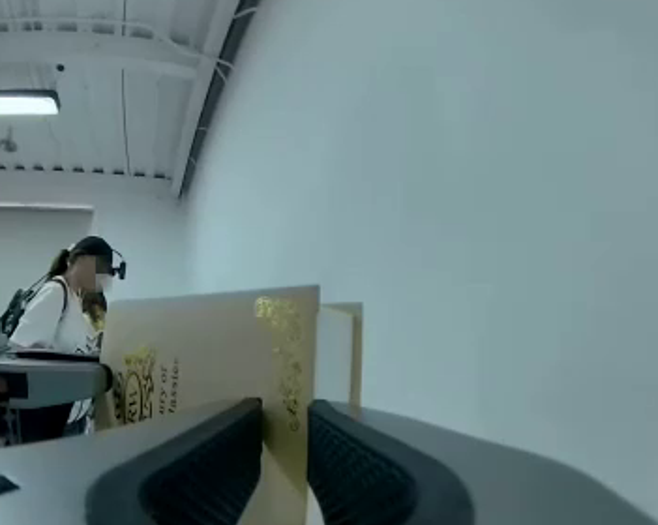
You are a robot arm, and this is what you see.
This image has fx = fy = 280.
Work out how far the spot at pixel column 90, row 216 is from the camera's viewpoint. No need to be exact. Roughly 2655 millimetres from the viewpoint.
Is the spot at pixel column 507, row 387 in front of the spot at pixel column 345, row 222, as seen from the camera? yes
Which is nearer to the camera, would you say: the spot at pixel column 501, row 126 or the spot at pixel column 87, row 214? I'd say the spot at pixel column 501, row 126.
Give me the depth of the spot at pixel column 210, row 199. No need to be exact. I'd say 1755 millimetres.
How long would a straight line from the spot at pixel column 501, row 126 to the spot at pixel column 345, row 222 be? No need to be exact. About 323 millimetres, straight-line.
Is the spot at pixel column 357, row 235 at less than 1200 millimetres from the camera? yes
